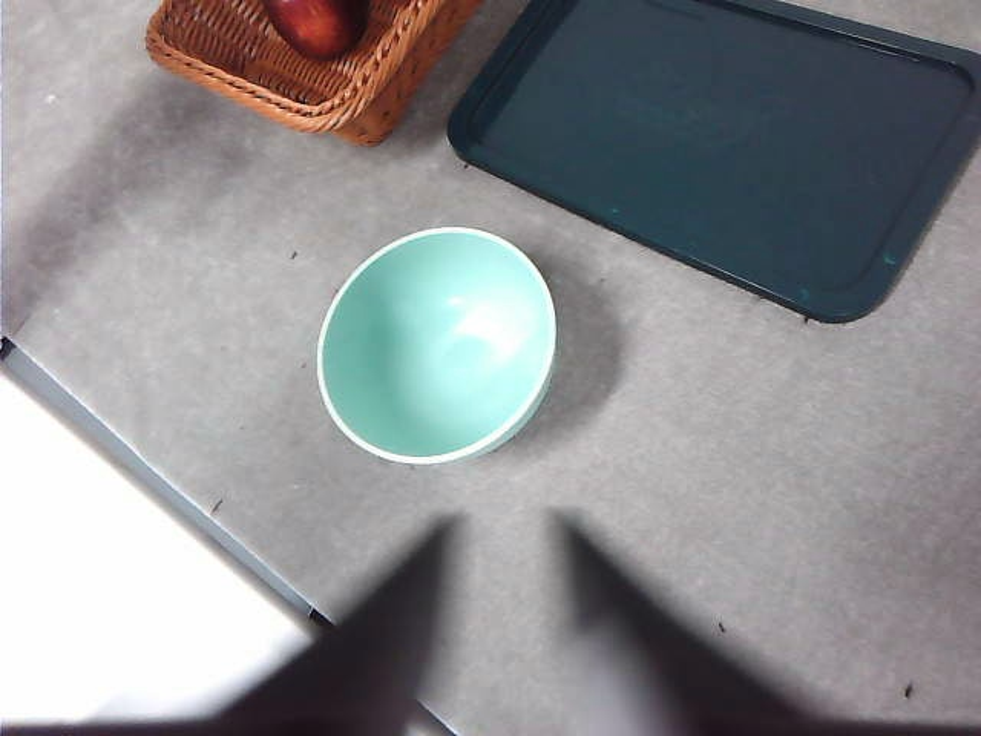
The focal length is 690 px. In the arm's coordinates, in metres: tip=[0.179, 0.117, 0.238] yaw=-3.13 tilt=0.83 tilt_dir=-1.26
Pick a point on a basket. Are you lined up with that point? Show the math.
Basket: at (373, 95)
Spot straight below the gripper: (647, 617)
Gap right in the image: about -0.122 m
Gap up in the image: about 0.270 m
Image right, in the arm's axes = (cos(yaw), sin(yaw)) = (cos(-3.13), sin(-3.13)) = (-1.000, -0.012)
Image up, in the arm's axes = (-sin(yaw), cos(yaw)) = (0.012, -1.000)
Move = gap right * image right + gap up * image up = -0.122 * (-1.000, -0.012) + 0.270 * (0.012, -1.000) = (0.125, -0.269) m
Goal = tip + move = (0.179, 0.117) + (0.125, -0.269) = (0.304, -0.152) m
Length of the move = sqrt(0.125^2 + (-0.269)^2) = 0.297 m
Lined up (within 0.02 m)? 0.297 >= 0.02, so no
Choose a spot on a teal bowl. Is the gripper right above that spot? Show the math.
Teal bowl: at (437, 345)
Spot straight below the gripper: (647, 617)
Gap right in the image: about -0.101 m
Gap up in the image: about 0.141 m
Image right, in the arm's axes = (cos(yaw), sin(yaw)) = (cos(-3.13), sin(-3.13)) = (-1.000, -0.012)
Image up, in the arm's axes = (-sin(yaw), cos(yaw)) = (0.012, -1.000)
Move = gap right * image right + gap up * image up = -0.101 * (-1.000, -0.012) + 0.141 * (0.012, -1.000) = (0.103, -0.140) m
Goal = tip + move = (0.179, 0.117) + (0.103, -0.140) = (0.282, -0.023) m
Length of the move = sqrt(0.103^2 + (-0.140)^2) = 0.174 m
Lined up (within 0.02 m)? 0.174 >= 0.02, so no
